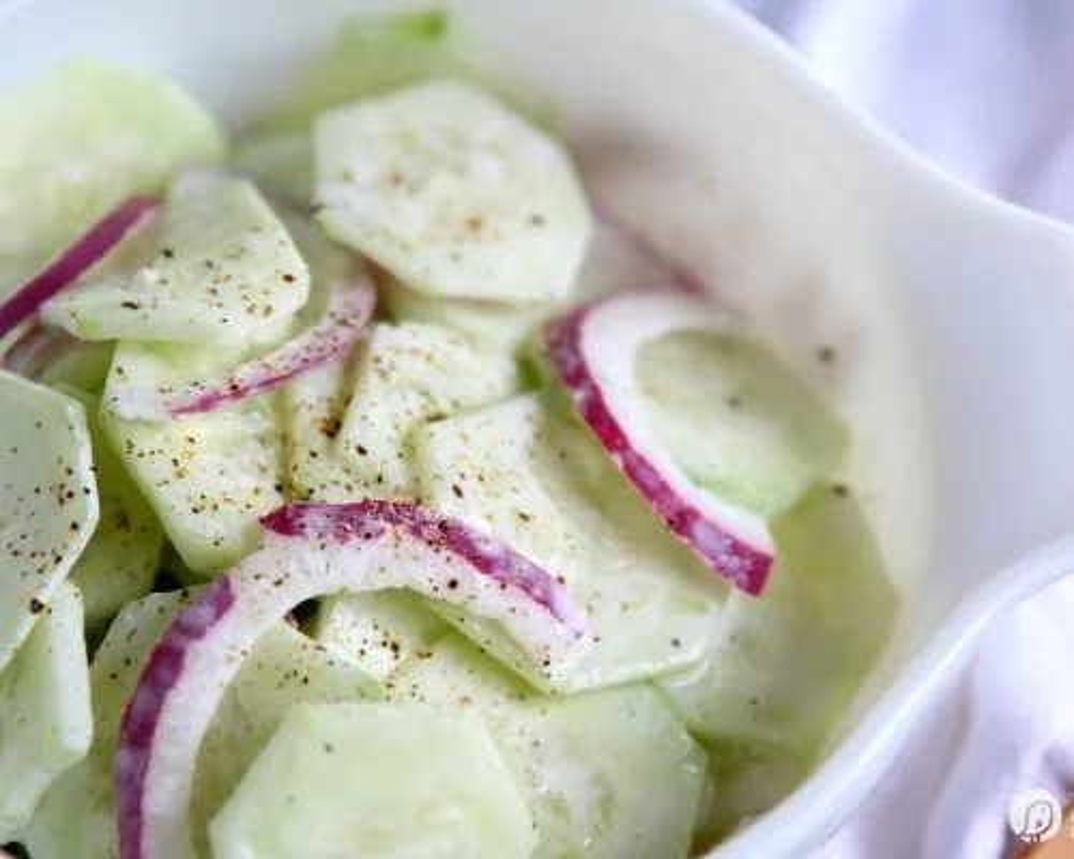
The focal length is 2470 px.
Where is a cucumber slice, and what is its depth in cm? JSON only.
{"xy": [787, 656], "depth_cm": 31.3}
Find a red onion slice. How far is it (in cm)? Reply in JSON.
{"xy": [628, 432], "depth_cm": 31.0}
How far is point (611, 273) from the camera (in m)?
0.34
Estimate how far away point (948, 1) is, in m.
0.41
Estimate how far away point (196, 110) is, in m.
0.34
